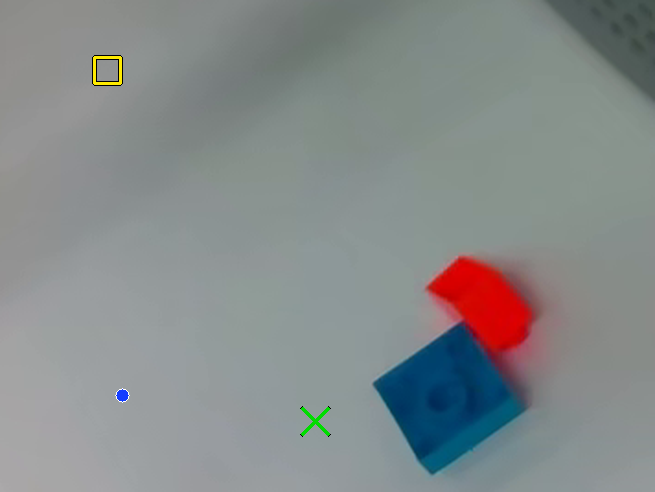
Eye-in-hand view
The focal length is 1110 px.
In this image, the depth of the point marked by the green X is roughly 34 cm.
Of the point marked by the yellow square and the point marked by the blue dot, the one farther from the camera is the point marked by the yellow square.
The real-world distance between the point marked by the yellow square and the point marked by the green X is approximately 21 cm.
